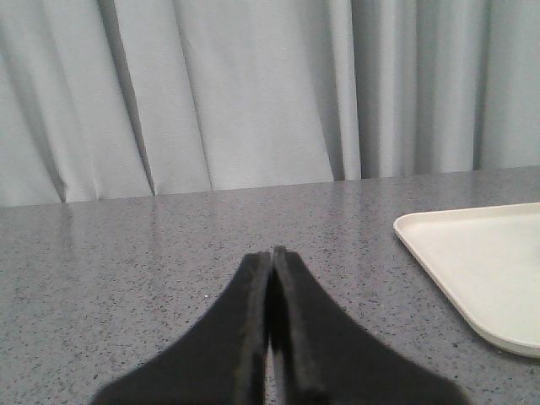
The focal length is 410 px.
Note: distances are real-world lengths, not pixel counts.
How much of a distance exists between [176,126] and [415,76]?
372mm

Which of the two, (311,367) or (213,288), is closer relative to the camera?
(311,367)

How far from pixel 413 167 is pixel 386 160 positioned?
0.060 metres

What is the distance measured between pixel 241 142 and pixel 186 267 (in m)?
0.281

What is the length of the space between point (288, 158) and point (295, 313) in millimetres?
560

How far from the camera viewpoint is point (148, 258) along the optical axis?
0.420 m

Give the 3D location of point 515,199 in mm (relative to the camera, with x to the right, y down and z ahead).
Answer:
(292, 19, 496)

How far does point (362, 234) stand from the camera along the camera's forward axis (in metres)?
0.433

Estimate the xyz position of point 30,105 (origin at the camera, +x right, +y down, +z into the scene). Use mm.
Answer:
(-354, -115, 616)

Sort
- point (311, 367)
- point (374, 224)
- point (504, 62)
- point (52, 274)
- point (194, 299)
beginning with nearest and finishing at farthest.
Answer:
1. point (311, 367)
2. point (194, 299)
3. point (52, 274)
4. point (374, 224)
5. point (504, 62)

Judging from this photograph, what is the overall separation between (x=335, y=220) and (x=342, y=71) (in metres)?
0.240

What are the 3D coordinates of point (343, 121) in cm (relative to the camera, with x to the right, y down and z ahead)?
(11.0, -9.5, 62.5)

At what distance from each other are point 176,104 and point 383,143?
318 millimetres

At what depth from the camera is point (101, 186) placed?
637mm

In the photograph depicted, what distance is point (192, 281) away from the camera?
0.366 m

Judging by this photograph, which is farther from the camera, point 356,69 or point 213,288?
point 356,69

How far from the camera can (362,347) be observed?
6.7cm

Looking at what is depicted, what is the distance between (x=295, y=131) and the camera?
624mm

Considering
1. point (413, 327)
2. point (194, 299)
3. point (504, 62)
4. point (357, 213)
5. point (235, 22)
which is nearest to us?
point (413, 327)

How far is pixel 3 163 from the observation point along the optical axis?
0.629 meters

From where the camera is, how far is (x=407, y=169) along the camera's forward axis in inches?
26.44

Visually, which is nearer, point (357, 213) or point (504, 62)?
point (357, 213)

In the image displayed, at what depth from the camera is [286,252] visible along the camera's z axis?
0.375ft
